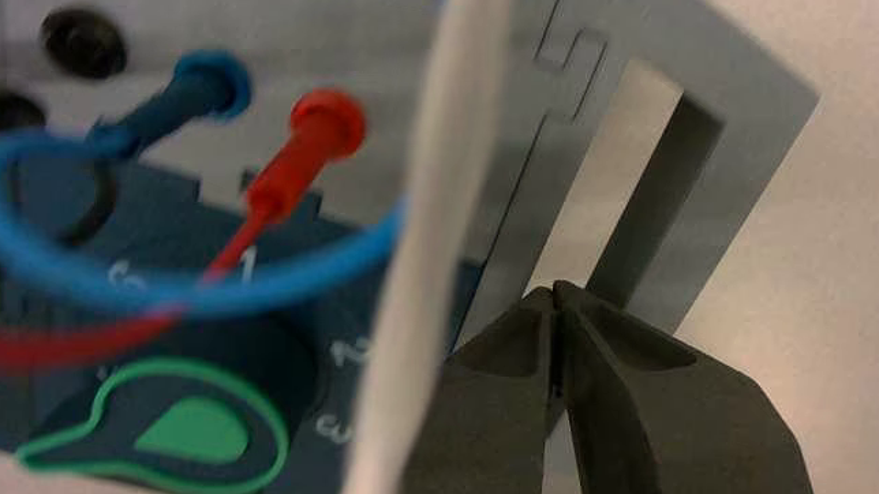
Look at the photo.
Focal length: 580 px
The real width of the black socket is roughly 17 mm.
